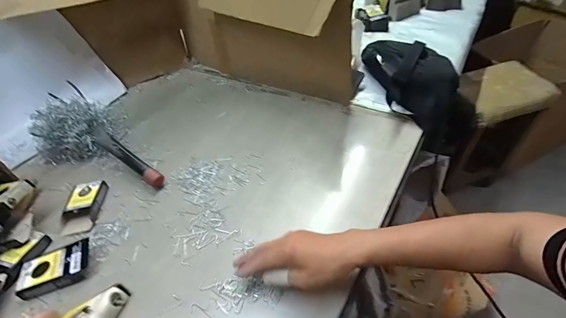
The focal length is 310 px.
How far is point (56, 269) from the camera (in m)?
0.439
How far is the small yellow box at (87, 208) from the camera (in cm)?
53.4
